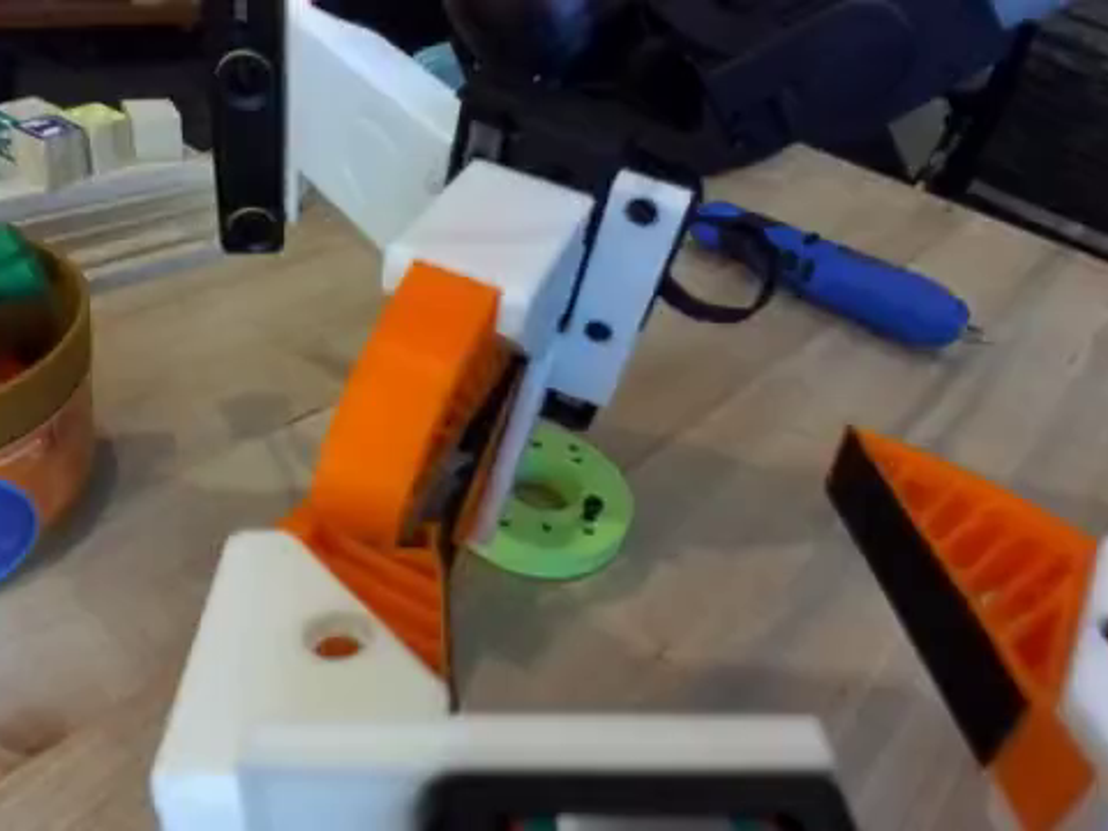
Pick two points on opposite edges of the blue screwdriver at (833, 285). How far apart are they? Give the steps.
True size ~ 4.5 cm
Endpoints: (825, 307), (847, 247)
Size in pixels = sqrt((847 - 825)**2 + (307 - 247)**2) = 64 px
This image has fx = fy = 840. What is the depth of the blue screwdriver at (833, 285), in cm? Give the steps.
Depth = focal length * true size / size in pixels = 840 * 4.5 / 64 = 59.1 cm
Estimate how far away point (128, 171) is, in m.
0.516
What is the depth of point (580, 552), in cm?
36.8
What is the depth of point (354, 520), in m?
0.147
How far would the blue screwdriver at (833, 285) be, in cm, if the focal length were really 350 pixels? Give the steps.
Depth = focal length * true size / size in pixels = 350 * 4.5 / 64 = 24.6 cm
